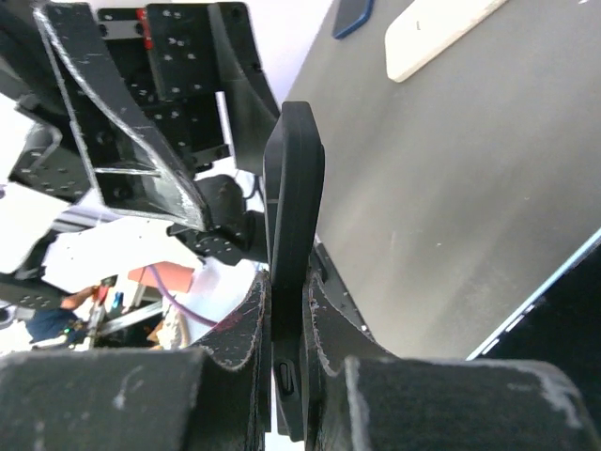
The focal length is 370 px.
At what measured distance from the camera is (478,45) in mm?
302

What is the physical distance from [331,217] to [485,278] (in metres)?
0.207

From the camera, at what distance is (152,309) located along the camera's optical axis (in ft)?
8.385

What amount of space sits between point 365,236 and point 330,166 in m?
0.126

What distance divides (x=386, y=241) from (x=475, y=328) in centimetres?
11.6

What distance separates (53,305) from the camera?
0.478m

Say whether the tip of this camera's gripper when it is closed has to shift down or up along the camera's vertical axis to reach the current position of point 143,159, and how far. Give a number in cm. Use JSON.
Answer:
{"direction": "up", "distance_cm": 5.4}

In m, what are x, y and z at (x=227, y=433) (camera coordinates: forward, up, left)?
(0.035, -0.020, 0.007)

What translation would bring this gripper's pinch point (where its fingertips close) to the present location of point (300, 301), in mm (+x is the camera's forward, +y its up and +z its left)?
(-40, -1, -4)

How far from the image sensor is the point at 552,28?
25.0cm

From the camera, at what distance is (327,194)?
17.70 inches

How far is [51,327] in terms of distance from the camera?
96.93 inches

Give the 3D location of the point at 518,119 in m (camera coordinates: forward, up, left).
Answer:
(0.256, 0.076, -0.153)

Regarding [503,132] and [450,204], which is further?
[450,204]

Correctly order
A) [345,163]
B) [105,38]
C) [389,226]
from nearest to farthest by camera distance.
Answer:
[105,38] → [389,226] → [345,163]

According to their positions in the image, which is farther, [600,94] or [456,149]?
[456,149]

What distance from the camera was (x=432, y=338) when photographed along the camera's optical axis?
275 millimetres

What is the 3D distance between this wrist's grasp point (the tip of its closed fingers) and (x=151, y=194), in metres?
0.093

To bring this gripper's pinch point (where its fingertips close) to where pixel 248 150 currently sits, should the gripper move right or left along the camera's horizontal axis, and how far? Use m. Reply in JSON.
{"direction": "left", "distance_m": 0.030}

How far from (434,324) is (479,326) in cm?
3.7

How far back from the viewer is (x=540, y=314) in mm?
206

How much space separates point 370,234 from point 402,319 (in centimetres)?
9.3

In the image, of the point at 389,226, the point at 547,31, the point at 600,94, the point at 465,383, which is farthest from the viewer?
the point at 389,226

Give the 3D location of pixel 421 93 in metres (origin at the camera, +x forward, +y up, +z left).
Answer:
(0.348, 0.128, -0.115)

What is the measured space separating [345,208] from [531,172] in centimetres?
19.8

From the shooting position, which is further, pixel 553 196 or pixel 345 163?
pixel 345 163

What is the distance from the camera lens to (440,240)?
0.290m
